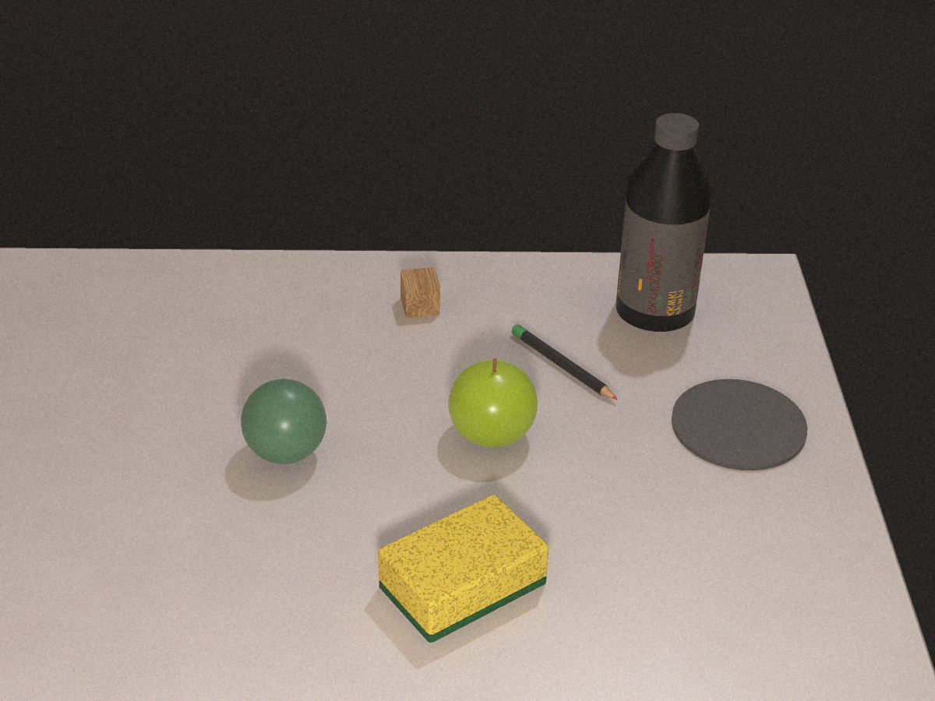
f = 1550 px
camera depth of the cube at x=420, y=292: 1159 millimeters
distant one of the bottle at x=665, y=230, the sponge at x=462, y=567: The bottle
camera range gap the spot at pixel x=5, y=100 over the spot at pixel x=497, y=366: 1848 millimeters
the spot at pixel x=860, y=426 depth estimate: 2195 millimeters
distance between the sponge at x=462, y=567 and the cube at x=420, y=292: 297 millimeters
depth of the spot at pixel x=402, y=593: 922 millimeters
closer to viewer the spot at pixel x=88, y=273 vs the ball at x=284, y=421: The ball at x=284, y=421
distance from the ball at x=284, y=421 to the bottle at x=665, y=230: 311 millimeters
